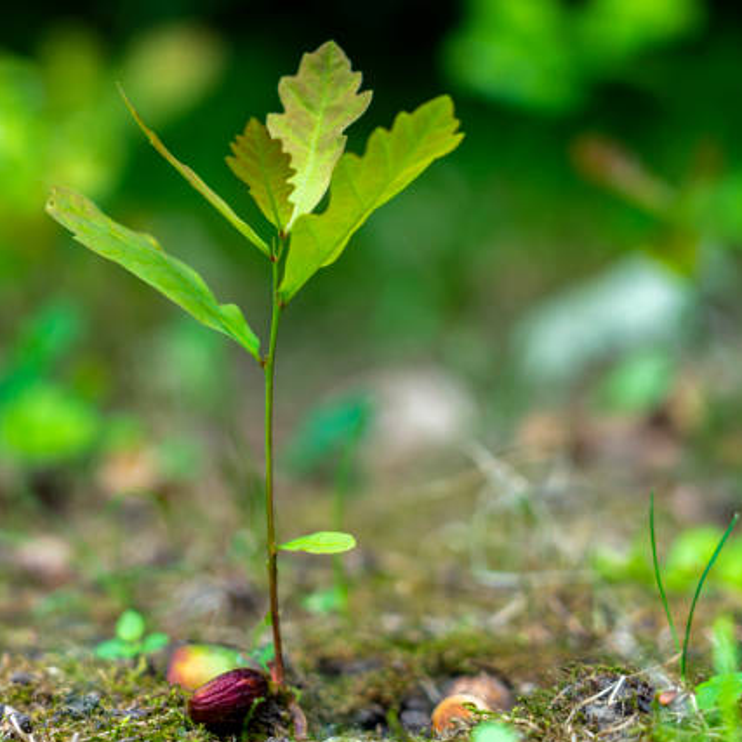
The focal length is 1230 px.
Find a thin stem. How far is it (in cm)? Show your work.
Position in the image: (270, 475)
Opposite edges: (273, 256), (277, 683)
Size in the image = √((277 - 273)² + (683 - 256)²) = 427 px
True size ≈ 10.8 cm
Depth = focal length × true size / size in the image = 1230 × 10.8 / 427 = 31.1 cm
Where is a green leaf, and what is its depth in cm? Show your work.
Position in the image: (150, 265)
Opposite edges: (53, 195), (258, 343)
Size in the image = √((258 - 53)² + (343 - 195)²) = 253 px
True size ≈ 5.9 cm
Depth = focal length × true size / size in the image = 1230 × 5.9 / 253 = 28.7 cm
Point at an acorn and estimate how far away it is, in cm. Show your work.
Position in the image: (204, 664)
Opposite edges: (167, 669), (254, 661)
Size in the image = √((254 - 167)² + (669 - 661)²) = 87 px
True size ≈ 2.3 cm
Depth = focal length × true size / size in the image = 1230 × 2.3 / 87 = 32.5 cm
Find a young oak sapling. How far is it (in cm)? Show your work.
Position in the image: (292, 218)
Opposite edges: (271, 676), (334, 46)
Size in the image = √((334 - 271)² + (676 - 46)²) = 633 px
True size ≈ 14.7 cm
Depth = focal length × true size / size in the image = 1230 × 14.7 / 633 = 28.6 cm
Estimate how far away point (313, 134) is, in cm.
28.8
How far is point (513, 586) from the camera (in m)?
0.403
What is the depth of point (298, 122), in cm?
28.8
